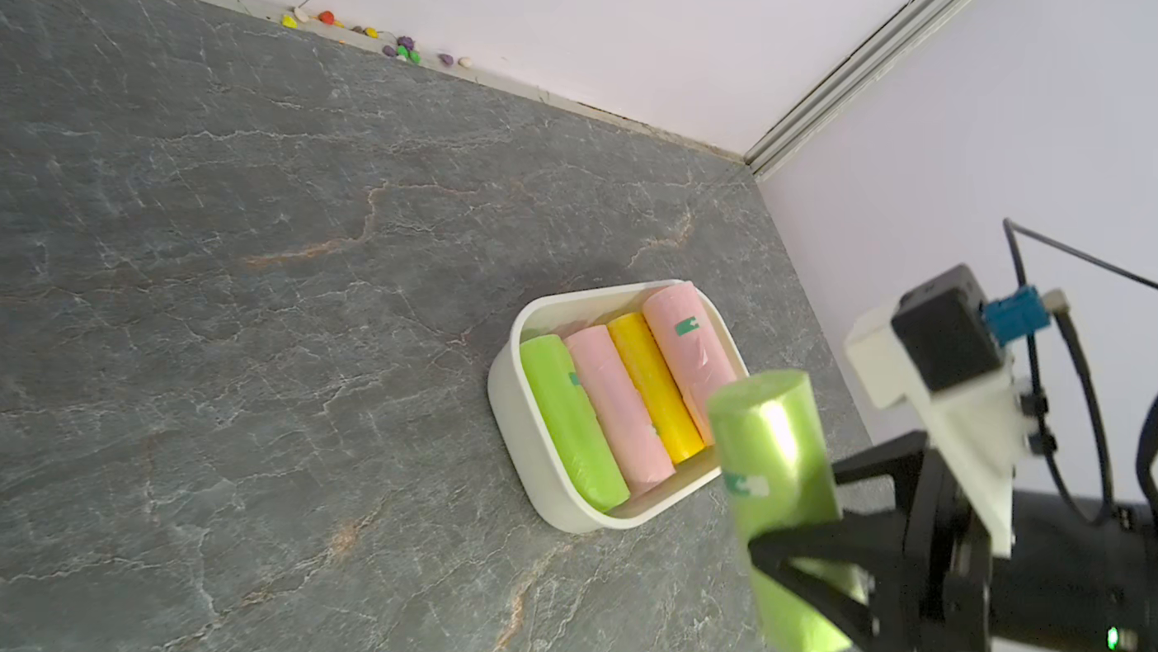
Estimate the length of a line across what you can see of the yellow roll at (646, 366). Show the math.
Actual size ≈ 12.1 cm
Edge pixels: (622, 316), (690, 456)
Apparent size = √((690 − 622)² + (456 − 316)²) = 156 px
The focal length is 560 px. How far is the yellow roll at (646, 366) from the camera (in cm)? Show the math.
Depth = focal length × actual size / apparent size = 560 × 12.1 / 156 = 43.4 cm
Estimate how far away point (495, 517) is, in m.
0.38
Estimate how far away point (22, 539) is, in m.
0.23
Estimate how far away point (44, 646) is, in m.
0.23
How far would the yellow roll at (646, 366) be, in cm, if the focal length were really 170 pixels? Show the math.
Depth = focal length × actual size / apparent size = 170 × 12.1 / 156 = 13.2 cm
